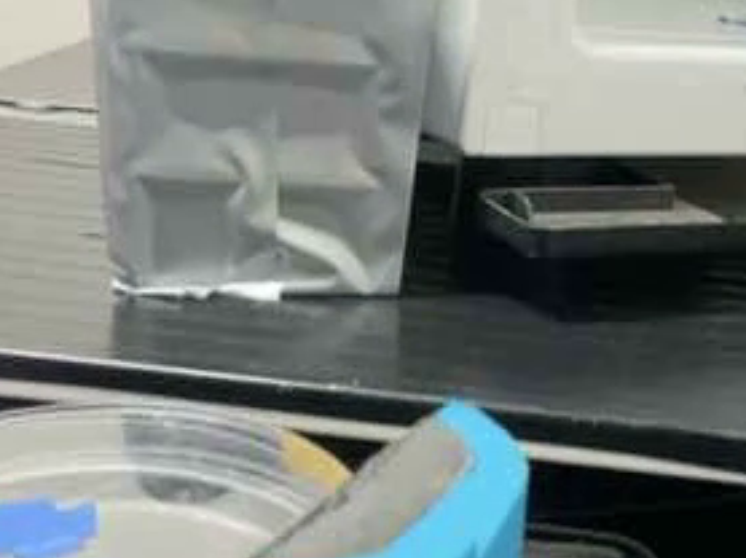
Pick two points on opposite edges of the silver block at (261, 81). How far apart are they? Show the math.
Real span ≈ 9.2 cm
Opposite edges: (96, 73), (426, 90)
Span in pixels = sqrt((426 - 96)^2 + (90 - 73)^2) = 330 px
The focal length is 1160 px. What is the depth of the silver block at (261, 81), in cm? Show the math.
Distance = focal length * real span / span in pixels = 1160 * 9.2 / 330 = 32.3 cm
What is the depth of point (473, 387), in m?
0.302
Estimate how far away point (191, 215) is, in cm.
34.2
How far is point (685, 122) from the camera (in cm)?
38.8
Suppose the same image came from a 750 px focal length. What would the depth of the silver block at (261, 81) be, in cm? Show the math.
Distance = focal length * real span / span in pixels = 750 * 9.2 / 330 = 20.9 cm
